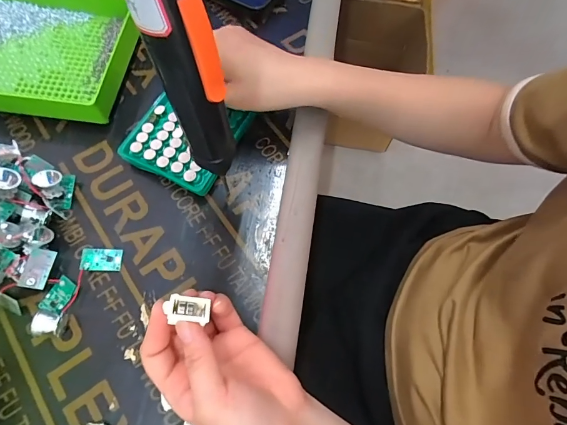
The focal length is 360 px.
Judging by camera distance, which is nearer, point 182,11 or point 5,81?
point 182,11

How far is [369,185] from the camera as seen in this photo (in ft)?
1.847

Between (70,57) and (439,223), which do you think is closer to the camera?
(70,57)

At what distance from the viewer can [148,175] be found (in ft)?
1.147

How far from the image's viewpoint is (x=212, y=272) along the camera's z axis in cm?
31.8

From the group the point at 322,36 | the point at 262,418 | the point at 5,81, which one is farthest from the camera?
the point at 322,36

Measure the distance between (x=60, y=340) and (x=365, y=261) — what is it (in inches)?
13.24

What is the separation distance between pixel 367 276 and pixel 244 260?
7.86 inches

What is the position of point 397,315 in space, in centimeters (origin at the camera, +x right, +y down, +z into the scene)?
(12.4, 11.3, 38.8)

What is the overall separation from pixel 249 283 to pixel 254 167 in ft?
0.381

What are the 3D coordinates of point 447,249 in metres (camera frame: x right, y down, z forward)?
(0.185, 0.041, 0.398)

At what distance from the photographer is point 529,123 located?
30.3cm

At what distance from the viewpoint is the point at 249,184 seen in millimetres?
351

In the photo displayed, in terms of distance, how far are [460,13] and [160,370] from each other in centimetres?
184.1

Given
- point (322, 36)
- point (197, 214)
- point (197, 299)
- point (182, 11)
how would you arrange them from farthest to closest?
point (322, 36), point (197, 214), point (197, 299), point (182, 11)

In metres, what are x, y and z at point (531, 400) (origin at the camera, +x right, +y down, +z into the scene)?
(0.187, 0.142, 0.267)

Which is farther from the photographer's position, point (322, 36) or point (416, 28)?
point (416, 28)

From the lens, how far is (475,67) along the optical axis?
1730mm

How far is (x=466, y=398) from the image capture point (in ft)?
1.031

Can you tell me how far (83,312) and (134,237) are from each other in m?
0.074

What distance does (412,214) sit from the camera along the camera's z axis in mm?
528

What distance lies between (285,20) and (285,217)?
0.258m

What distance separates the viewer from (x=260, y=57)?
1.002 feet
